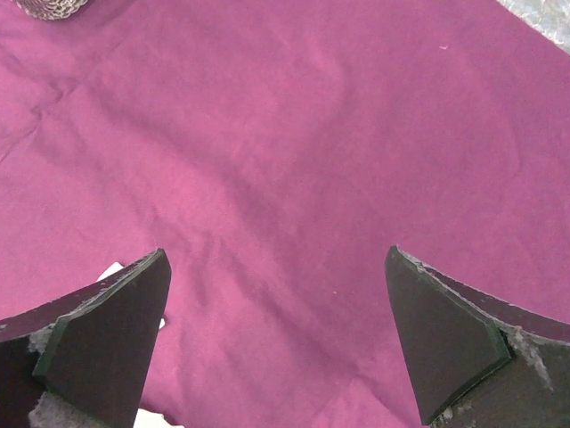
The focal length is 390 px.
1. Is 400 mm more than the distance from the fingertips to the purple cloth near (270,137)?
yes
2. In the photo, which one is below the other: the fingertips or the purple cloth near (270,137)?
the fingertips
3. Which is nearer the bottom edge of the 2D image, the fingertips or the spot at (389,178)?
the fingertips
